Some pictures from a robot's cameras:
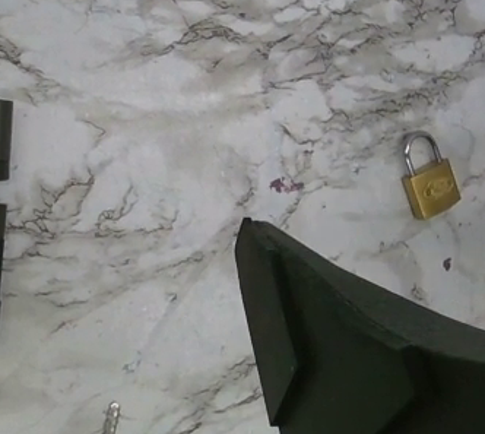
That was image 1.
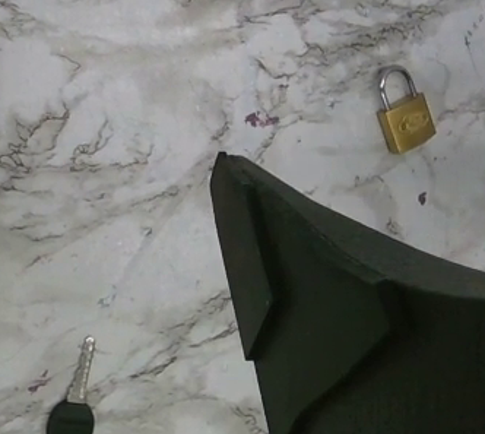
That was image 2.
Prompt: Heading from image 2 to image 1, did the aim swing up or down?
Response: up

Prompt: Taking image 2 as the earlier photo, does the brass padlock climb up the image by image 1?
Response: no

